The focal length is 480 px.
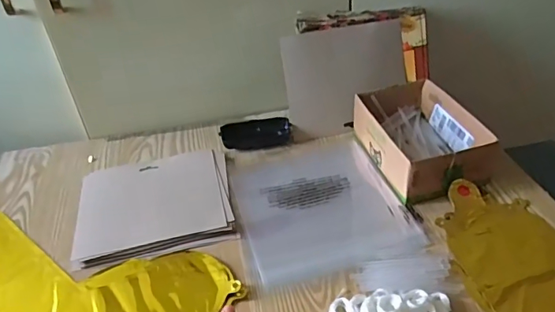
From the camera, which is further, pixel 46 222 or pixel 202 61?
pixel 202 61

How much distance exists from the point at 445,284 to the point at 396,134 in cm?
26.8

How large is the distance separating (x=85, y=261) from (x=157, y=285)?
11.5 centimetres

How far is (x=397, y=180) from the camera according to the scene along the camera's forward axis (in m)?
0.633

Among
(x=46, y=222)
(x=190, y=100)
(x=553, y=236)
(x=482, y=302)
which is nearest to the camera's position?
(x=482, y=302)

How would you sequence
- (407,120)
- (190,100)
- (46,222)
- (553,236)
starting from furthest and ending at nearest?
1. (190,100)
2. (407,120)
3. (46,222)
4. (553,236)

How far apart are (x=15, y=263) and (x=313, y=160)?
0.429 metres

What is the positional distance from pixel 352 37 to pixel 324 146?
17.6 cm

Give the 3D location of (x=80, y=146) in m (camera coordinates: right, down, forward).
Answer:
(-0.334, -0.015, 0.805)

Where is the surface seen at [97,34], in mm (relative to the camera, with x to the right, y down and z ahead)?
(-274, -185, 719)

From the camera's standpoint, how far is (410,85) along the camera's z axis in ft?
2.475

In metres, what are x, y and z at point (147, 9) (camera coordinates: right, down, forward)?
(-0.202, -0.228, 0.739)

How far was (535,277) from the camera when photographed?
1.696 ft

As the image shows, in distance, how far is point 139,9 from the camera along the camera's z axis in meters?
0.732

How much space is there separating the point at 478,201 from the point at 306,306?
0.852 ft

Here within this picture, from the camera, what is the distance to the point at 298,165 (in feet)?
2.393

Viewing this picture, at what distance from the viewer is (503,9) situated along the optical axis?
920mm

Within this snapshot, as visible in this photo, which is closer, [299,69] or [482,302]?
[482,302]

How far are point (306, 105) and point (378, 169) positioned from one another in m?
0.160

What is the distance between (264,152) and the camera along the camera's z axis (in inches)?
29.76

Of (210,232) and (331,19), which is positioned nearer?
(210,232)

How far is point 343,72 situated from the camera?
2.468 ft

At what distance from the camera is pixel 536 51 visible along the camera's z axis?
0.938 metres
